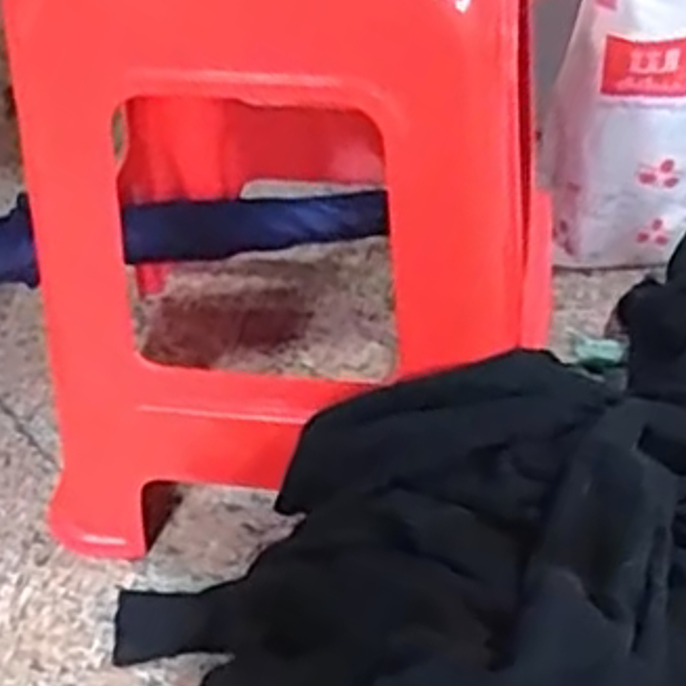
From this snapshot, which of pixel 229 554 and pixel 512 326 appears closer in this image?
pixel 512 326

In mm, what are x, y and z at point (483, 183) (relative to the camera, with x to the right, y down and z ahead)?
(93, -103, 815)

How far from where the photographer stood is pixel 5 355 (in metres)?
1.18

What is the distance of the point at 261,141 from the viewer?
3.902ft

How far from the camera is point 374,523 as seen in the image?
83.0 cm

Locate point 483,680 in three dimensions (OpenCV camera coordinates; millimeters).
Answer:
(75, 181, 623)

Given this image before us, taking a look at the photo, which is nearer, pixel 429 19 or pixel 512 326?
pixel 429 19

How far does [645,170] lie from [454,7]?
48.2 cm

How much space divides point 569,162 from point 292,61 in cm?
52.1

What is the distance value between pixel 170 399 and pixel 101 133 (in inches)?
8.07

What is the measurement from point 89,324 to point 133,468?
132 mm

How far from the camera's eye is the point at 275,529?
1.01m

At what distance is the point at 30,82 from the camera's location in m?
0.79

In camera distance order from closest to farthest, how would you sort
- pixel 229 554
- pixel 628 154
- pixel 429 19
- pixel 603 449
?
pixel 429 19 < pixel 603 449 < pixel 229 554 < pixel 628 154

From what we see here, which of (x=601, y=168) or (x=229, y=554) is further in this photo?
(x=601, y=168)

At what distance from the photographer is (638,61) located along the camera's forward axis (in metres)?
1.09

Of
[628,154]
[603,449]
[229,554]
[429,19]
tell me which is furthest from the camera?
[628,154]

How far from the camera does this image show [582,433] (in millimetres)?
846

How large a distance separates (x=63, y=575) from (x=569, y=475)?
43.9 cm

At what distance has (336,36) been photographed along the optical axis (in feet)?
2.40

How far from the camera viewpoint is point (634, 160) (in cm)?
116.9

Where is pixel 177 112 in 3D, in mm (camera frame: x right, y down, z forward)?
(-147, -201, 1105)

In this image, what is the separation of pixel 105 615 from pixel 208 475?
0.15 m
